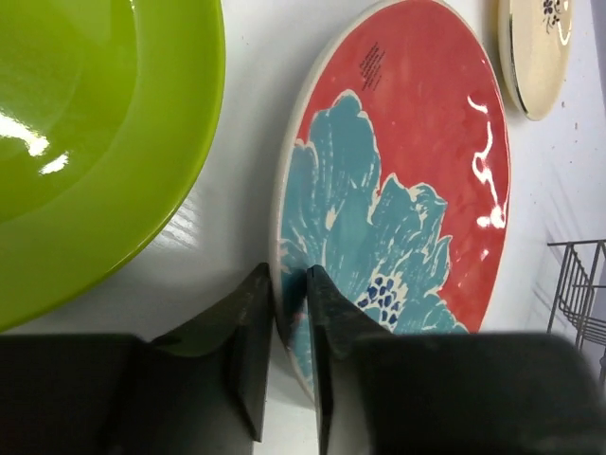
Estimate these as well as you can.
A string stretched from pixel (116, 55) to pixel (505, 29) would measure 27 cm.
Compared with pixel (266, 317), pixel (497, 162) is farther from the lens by 13 cm.
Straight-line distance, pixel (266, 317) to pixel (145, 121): 7 cm.
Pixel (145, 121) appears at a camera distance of 10 cm.
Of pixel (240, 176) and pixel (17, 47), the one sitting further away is pixel (240, 176).
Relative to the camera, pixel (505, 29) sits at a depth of 26 cm.
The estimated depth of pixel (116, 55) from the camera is 10 cm.
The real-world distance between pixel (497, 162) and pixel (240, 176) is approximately 19 cm.
